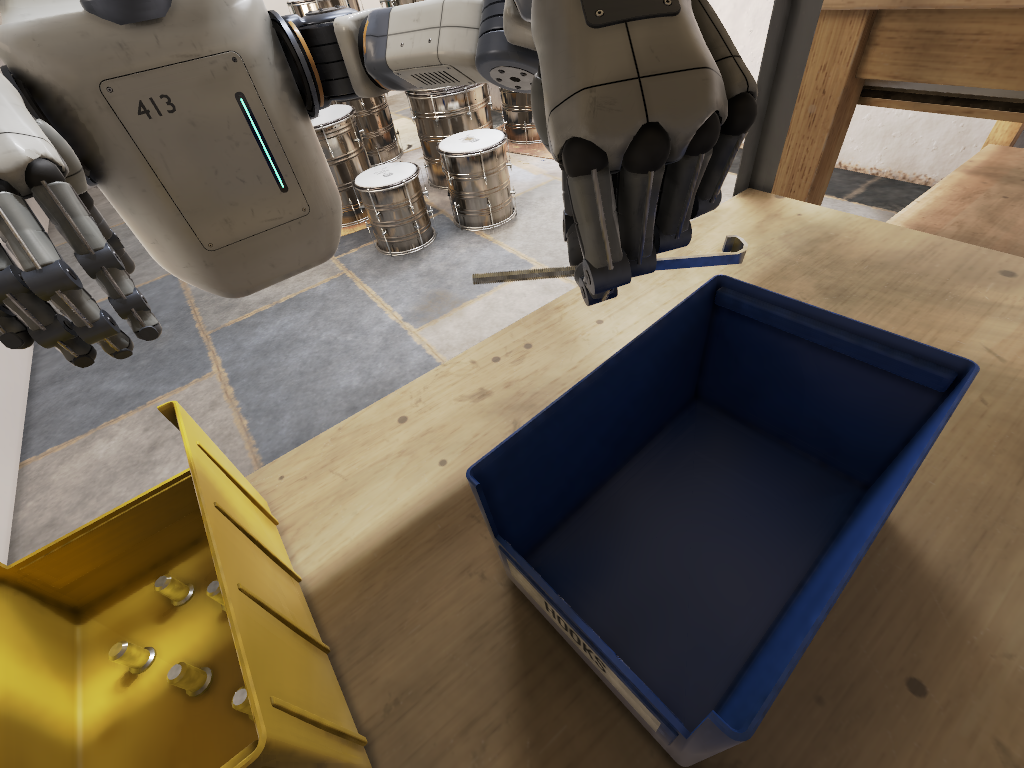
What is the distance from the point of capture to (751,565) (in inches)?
11.63

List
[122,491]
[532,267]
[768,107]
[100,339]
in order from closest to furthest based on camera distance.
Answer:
1. [100,339]
2. [768,107]
3. [122,491]
4. [532,267]

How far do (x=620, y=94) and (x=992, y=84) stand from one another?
0.777m

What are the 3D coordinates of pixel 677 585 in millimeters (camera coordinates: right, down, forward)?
(107, 131, 293)

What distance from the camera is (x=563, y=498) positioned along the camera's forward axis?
319 mm

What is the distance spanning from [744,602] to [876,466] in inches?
5.28

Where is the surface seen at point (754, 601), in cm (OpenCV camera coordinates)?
(15.0, 13.5, 28.0)

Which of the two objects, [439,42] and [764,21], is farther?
[764,21]

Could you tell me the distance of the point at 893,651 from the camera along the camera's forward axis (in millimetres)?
256

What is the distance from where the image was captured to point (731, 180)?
220.6 cm

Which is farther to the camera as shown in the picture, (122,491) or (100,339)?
(122,491)

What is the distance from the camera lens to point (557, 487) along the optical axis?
0.999 feet

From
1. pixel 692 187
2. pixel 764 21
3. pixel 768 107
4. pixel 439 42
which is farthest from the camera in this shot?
pixel 764 21

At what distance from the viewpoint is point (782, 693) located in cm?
25.0

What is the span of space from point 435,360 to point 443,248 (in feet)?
2.591

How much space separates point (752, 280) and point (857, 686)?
40.3cm

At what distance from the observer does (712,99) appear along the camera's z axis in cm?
15.4

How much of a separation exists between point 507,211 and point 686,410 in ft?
6.506

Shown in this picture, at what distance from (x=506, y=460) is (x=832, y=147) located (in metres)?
0.867

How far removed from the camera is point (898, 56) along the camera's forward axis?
63.7 cm

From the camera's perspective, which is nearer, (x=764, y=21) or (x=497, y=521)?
(x=497, y=521)

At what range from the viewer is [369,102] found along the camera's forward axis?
2806 mm

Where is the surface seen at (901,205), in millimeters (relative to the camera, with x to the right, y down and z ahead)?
(1590, -729, 1843)
